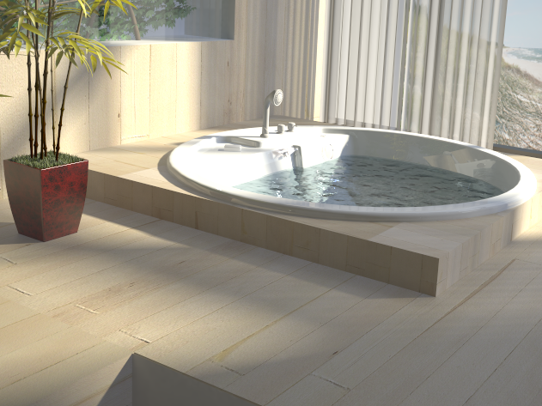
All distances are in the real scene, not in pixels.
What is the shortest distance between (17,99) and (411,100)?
230 centimetres

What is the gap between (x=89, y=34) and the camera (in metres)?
3.40

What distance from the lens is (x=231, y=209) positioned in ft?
9.00

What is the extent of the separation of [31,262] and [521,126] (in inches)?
491

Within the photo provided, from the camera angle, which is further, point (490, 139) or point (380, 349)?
point (490, 139)

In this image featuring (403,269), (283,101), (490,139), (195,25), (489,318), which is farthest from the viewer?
(283,101)

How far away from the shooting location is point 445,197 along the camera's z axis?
131 inches

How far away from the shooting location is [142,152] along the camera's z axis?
3.49 metres

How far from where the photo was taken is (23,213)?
270cm

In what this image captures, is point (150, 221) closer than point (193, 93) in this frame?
Yes

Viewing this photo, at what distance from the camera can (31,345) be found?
1972 millimetres

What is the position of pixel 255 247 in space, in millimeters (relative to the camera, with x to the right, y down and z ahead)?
(-52, 155, 2694)

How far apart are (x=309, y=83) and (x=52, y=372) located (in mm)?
3252

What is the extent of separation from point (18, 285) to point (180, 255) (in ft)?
1.71

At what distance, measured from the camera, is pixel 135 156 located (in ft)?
11.2

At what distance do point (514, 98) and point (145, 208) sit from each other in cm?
1178

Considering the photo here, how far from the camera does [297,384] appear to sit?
5.95 ft

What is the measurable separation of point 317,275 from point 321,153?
1518 mm

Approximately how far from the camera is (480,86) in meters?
4.23

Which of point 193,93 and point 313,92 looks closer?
point 193,93

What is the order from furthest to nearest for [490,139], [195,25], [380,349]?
[490,139] → [195,25] → [380,349]

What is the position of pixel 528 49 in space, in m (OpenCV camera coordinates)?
(4.64, -2.76, 13.25)

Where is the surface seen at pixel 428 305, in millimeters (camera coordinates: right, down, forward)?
(467, 303, 2258)
